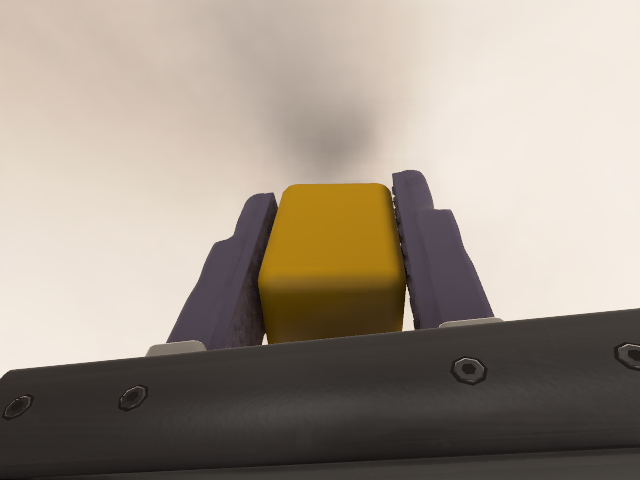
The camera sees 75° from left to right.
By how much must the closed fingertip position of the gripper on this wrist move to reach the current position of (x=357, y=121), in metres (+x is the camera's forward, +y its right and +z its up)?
(0.023, 0.010, 0.037)

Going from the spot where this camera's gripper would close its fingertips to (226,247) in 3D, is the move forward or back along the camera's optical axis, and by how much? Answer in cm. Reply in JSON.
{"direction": "back", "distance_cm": 3.0}

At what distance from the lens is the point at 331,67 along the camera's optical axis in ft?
0.54

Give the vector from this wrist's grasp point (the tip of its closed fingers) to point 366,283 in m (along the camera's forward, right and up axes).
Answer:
(-0.051, 0.005, -0.023)

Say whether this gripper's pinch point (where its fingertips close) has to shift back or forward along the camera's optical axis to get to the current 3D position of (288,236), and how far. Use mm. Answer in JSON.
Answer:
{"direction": "back", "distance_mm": 36}

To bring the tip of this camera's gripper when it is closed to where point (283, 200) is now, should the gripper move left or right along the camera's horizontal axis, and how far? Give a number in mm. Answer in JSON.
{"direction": "left", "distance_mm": 18}

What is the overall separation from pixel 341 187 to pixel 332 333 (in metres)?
0.05

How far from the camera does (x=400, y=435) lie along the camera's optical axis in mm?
52

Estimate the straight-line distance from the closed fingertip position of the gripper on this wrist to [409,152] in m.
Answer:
0.05

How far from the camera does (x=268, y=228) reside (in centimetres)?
13.5

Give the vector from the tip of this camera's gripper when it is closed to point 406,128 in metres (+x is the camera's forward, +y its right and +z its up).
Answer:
(0.023, 0.030, 0.034)

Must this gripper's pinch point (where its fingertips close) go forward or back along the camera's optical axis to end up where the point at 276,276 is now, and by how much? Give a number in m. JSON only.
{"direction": "back", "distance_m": 0.049}

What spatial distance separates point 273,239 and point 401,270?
0.04 meters

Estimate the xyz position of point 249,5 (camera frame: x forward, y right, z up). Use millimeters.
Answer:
(154, -26, 86)

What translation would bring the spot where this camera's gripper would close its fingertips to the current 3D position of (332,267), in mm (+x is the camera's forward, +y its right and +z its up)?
(-48, -3, -19)

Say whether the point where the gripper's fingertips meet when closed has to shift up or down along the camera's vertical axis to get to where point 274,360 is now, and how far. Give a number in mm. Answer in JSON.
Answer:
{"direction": "down", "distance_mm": 31}

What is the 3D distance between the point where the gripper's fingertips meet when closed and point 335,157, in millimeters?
40

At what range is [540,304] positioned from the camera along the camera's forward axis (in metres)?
0.22

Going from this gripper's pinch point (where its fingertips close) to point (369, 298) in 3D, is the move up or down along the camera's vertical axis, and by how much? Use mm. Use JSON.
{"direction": "down", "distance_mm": 27}

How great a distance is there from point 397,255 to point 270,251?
0.03 m
